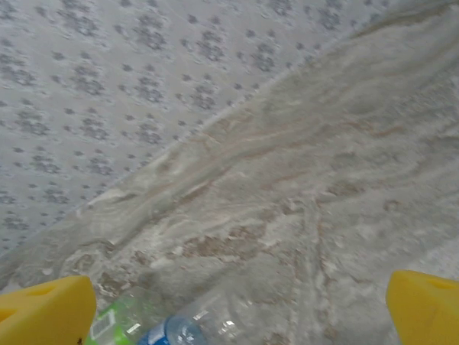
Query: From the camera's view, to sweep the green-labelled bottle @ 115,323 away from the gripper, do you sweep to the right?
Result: no
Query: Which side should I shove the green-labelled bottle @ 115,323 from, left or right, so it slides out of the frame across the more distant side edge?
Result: left
